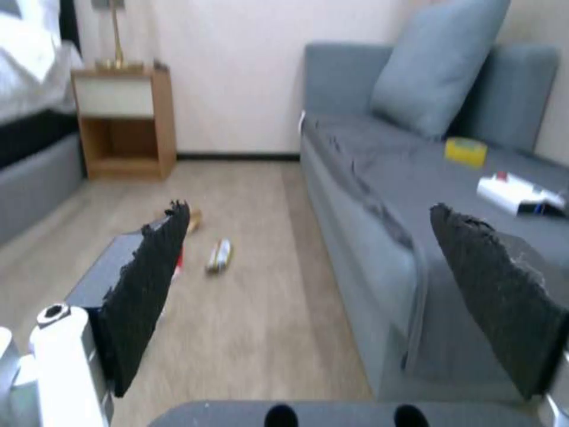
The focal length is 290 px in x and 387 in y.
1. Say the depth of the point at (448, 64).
Maybe 44.2 in.
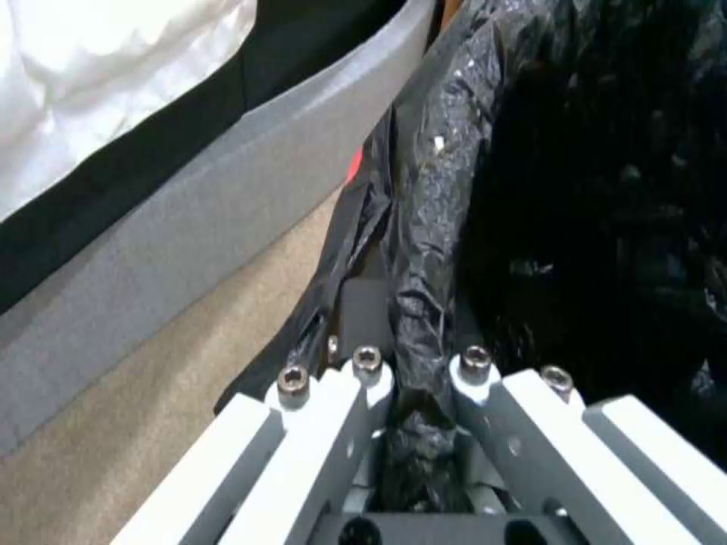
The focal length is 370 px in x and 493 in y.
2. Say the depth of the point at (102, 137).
Maybe 12.3 in.
